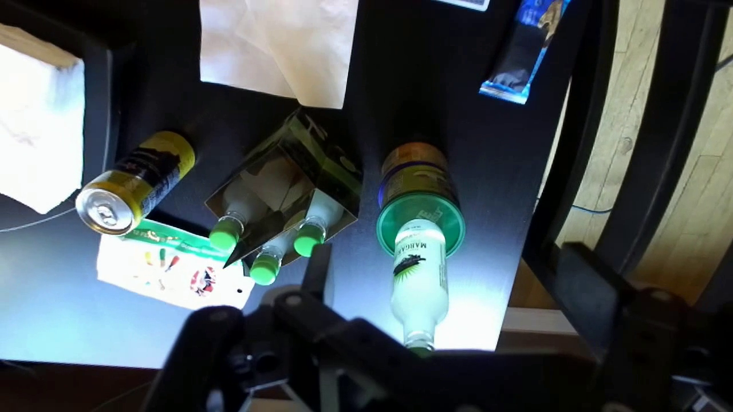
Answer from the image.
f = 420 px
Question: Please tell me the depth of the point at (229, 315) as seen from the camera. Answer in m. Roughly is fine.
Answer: 0.11m

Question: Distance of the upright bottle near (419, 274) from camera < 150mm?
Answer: No

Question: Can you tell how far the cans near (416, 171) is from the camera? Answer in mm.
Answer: 429mm

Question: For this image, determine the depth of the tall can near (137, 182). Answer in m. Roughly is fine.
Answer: 0.42m

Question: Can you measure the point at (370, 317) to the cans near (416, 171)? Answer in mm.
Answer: 313mm

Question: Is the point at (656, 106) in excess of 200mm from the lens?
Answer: Yes

